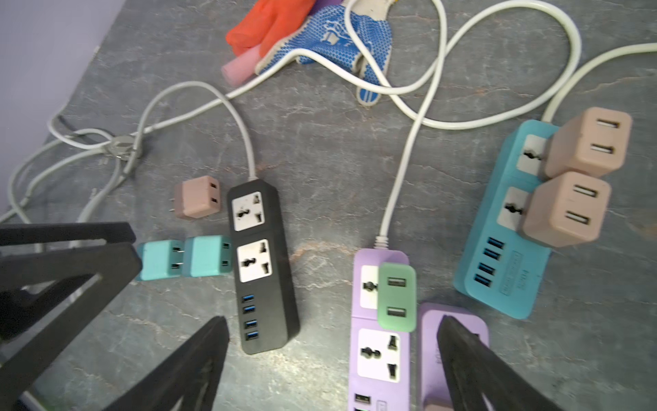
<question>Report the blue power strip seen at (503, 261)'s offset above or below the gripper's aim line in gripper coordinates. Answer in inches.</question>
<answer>1.6 inches down</answer>
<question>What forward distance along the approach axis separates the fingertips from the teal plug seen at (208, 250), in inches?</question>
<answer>around 5.6 inches</answer>
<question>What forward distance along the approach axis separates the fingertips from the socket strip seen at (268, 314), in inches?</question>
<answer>around 3.5 inches</answer>
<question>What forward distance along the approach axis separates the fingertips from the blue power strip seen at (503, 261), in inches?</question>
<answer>around 3.3 inches</answer>
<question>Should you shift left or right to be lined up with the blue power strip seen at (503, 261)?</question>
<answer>right</answer>
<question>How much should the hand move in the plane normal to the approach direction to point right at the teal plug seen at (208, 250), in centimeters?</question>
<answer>13.2 centimeters left; 7.5 centimeters down</answer>
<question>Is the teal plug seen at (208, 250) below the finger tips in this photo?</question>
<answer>no</answer>
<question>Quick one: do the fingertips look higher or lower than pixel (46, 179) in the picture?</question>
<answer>lower</answer>
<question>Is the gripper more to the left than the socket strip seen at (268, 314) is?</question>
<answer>no</answer>
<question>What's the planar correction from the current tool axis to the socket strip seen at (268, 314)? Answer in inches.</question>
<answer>2.3 inches left; 4.1 inches down</answer>
